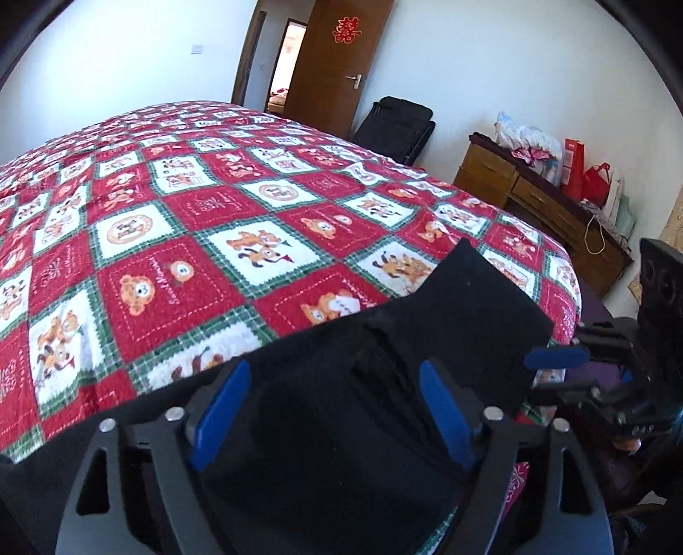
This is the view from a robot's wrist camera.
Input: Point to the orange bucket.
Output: no orange bucket visible
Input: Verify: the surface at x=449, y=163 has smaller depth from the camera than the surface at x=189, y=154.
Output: no
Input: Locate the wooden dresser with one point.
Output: x=534, y=200
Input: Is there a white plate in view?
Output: no
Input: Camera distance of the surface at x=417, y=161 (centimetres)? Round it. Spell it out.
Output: one hundred ninety-two centimetres
